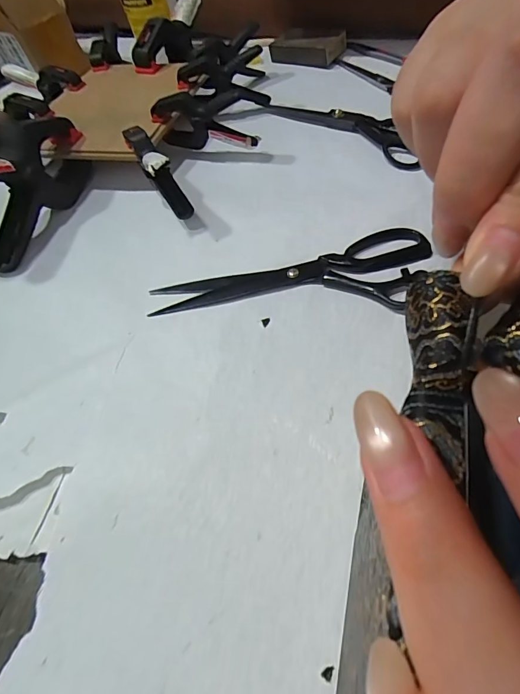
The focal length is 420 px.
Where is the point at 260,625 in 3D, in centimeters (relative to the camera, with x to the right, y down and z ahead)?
(0.5, 14.3, 24.8)

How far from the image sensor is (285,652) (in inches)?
9.46

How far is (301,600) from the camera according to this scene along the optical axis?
0.249 metres

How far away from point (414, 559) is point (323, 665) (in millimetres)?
209

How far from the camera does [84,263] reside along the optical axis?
16.69 inches

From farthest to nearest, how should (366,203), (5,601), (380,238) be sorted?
(366,203) > (380,238) > (5,601)

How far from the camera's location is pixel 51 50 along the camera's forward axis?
2.045 ft

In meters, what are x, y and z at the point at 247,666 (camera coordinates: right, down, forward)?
(-0.001, 0.157, 0.242)

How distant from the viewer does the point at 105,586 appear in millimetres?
275

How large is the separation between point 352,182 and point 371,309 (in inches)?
6.68

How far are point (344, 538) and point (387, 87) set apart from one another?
52.8 cm

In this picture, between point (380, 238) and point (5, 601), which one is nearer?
point (5, 601)

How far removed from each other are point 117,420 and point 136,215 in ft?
0.744

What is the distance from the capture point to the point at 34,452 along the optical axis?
1.062 ft

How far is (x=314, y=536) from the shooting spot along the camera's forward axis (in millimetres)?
262

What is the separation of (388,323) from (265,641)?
0.211 metres

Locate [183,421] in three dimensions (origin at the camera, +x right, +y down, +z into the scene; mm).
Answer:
(-48, 47, 316)

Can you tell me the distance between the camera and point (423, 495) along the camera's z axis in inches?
2.69

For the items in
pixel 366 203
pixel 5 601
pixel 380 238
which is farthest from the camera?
pixel 366 203

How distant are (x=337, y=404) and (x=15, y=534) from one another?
0.213 m

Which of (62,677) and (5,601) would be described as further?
(5,601)

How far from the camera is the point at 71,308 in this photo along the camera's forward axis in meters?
0.392

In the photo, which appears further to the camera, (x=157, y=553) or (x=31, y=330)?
(x=31, y=330)
